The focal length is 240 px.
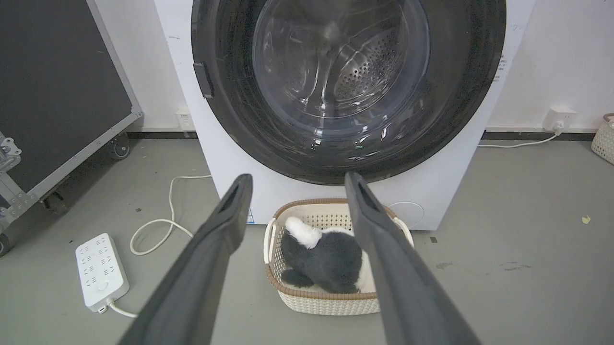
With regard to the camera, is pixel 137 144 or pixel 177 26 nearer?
pixel 177 26

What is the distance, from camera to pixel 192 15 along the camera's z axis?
1.163ft

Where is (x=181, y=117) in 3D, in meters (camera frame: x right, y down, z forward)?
(-0.598, -0.236, 1.126)

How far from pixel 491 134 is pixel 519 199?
14.87 inches

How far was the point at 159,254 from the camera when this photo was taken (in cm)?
66.7

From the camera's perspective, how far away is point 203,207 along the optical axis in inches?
31.76

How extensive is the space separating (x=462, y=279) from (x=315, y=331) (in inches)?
15.12

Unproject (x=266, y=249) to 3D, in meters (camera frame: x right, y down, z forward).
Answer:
(-0.078, 0.170, 0.474)

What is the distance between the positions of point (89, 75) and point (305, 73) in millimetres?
915

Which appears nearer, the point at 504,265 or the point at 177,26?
the point at 177,26

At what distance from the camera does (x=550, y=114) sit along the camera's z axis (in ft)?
3.088

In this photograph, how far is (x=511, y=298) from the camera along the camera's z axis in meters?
0.525

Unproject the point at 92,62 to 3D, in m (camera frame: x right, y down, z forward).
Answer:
(-0.812, -0.399, 0.856)

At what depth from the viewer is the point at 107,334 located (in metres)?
0.508

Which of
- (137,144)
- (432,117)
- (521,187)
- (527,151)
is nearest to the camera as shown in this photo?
(432,117)

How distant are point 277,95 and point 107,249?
0.668 m

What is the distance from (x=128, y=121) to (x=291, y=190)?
92.9cm

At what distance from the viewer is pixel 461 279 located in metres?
0.572

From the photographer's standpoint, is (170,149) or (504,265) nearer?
(504,265)

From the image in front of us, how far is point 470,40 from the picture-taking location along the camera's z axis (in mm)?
336

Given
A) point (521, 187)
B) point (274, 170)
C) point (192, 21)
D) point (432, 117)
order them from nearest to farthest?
point (192, 21) < point (432, 117) < point (274, 170) < point (521, 187)

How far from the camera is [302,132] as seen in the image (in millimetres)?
508

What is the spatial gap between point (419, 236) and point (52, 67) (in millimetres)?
1270
